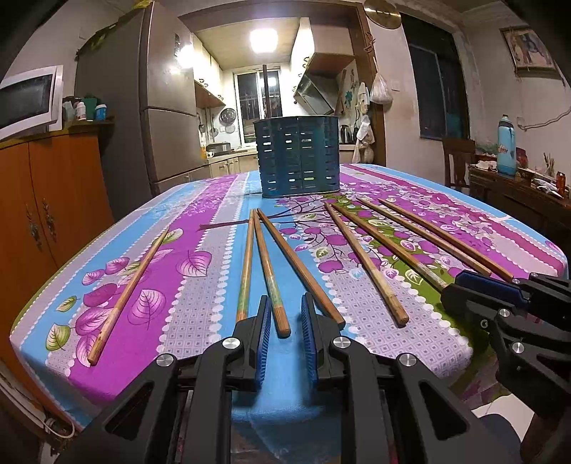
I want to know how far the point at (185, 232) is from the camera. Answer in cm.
27.7 centimetres.
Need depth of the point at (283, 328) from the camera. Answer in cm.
11.5 centimetres.
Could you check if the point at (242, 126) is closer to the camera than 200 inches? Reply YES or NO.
YES.
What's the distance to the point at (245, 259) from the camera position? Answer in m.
0.189 metres.
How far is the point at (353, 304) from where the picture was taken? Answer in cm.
13.2 centimetres.
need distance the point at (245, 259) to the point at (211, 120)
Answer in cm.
372.6 centimetres.
